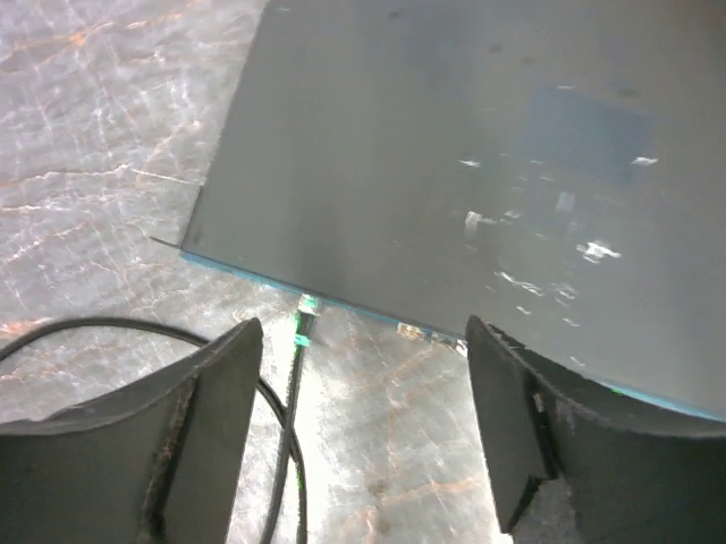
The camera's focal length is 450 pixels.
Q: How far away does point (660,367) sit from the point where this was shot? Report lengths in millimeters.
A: roughly 278 millimeters
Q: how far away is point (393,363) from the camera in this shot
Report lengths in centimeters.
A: roughly 31.2 centimeters
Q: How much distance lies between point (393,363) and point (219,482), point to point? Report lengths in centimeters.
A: roughly 21.3 centimeters
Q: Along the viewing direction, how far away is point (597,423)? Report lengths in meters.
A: roughly 0.065 meters
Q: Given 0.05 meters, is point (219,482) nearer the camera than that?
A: no
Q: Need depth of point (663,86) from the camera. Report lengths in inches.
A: roughly 11.3 inches
